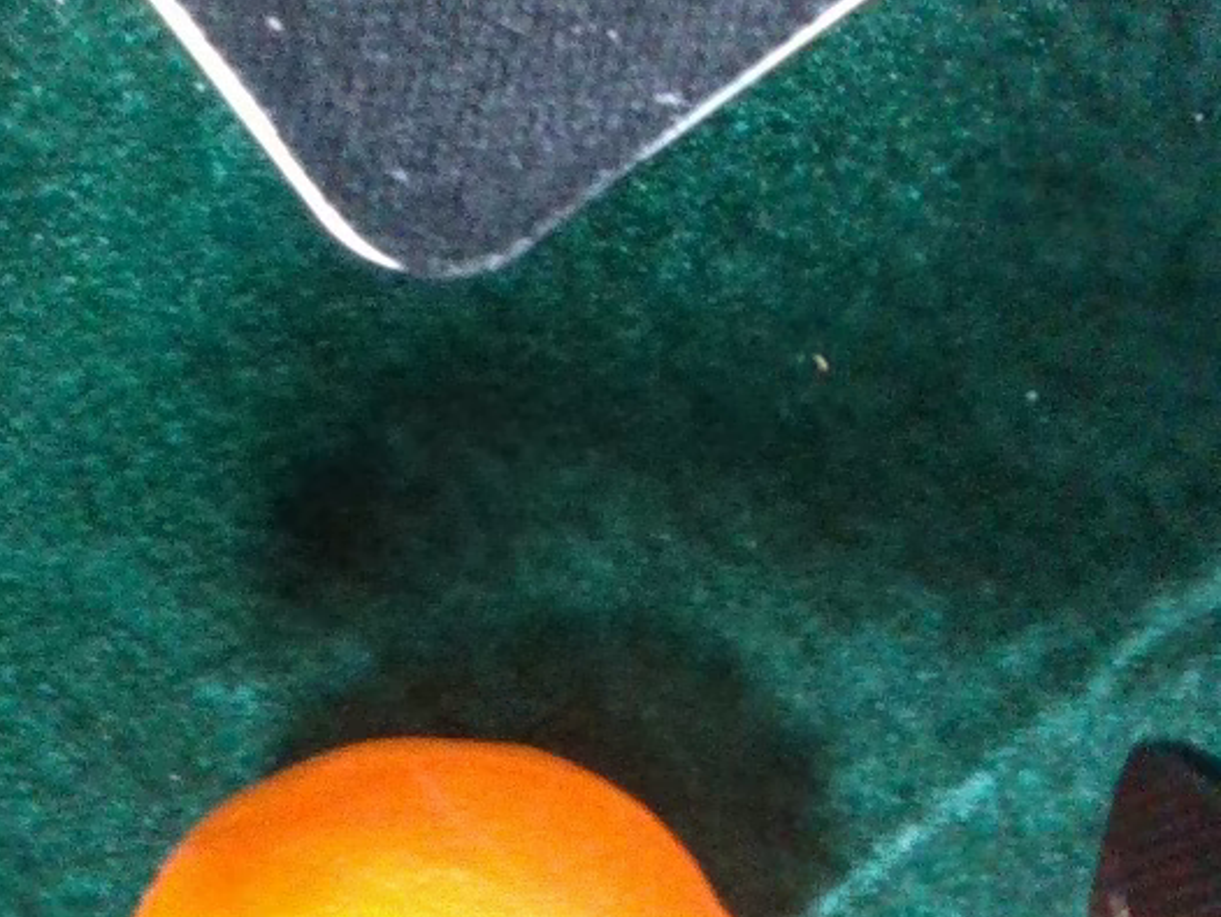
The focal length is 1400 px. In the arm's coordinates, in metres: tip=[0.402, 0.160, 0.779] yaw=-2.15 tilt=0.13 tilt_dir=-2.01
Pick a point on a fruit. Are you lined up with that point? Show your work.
Fruit: pixel (430, 904)
Going straight down, the gripper lands at: (465, 597)
Offset right in the picture ≈ -0.009 m
Offset up in the picture ≈ -0.010 m
Picture right, in the arm's axes = (cos(yaw), sin(yaw)) = (cos(-2.15), sin(-2.15)) = (-0.547, -0.837)
Picture up, in the arm's axes = (-sin(yaw), cos(yaw)) = (0.837, -0.547)
Move = offset right × picture right + offset up × picture up = -0.009 × (-0.547, -0.837) + (-0.010) × (0.837, -0.547) = (-0.003, 0.013) m
Target = tip + move = (0.402, 0.160) + (-0.003, 0.013) = (0.399, 0.173) m
Distance to move = √((-0.003)² + 0.013²) = 0.013 m
Lined up (within 0.02 m)? 0.013 < 0.02, so yes
